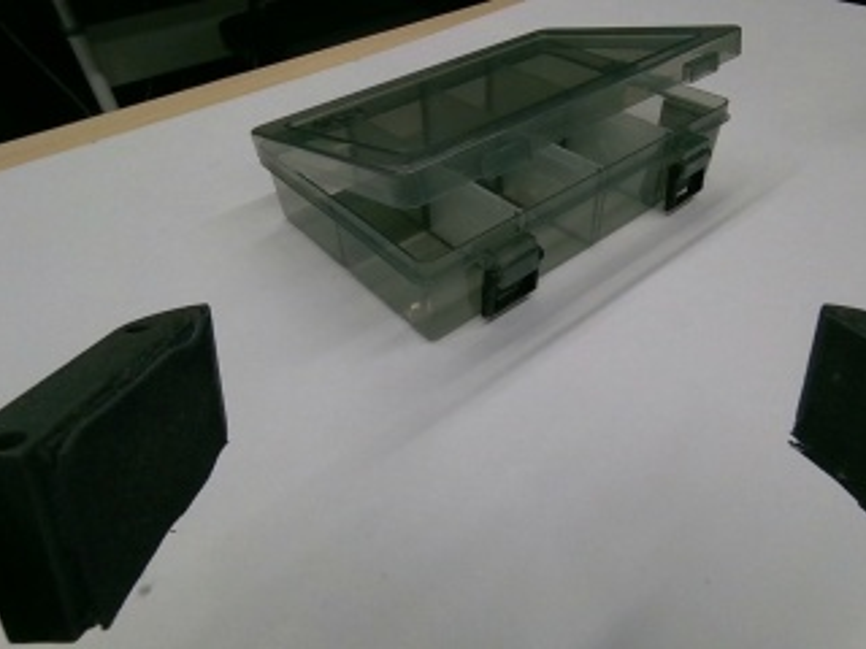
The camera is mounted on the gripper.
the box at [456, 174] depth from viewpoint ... 21.6 cm
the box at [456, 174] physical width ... 21.4 cm
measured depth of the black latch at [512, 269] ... 22.7 cm
